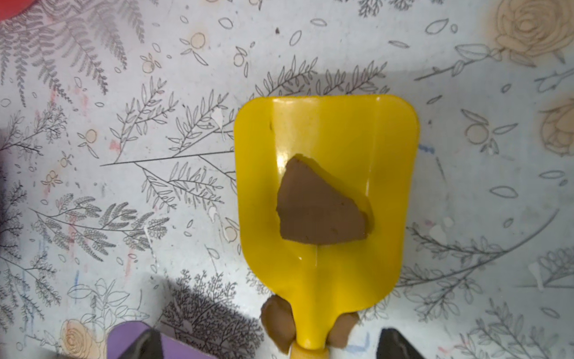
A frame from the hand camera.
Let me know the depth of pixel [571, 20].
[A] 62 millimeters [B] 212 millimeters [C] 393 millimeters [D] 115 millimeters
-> D
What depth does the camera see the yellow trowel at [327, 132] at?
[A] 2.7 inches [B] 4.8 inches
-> B
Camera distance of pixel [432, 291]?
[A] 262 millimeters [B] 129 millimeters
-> B
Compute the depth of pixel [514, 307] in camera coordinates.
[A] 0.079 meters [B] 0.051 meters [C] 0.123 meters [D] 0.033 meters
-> C
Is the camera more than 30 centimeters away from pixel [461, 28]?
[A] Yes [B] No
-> B
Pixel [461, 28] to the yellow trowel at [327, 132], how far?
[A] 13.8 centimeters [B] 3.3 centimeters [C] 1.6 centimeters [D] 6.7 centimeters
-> D
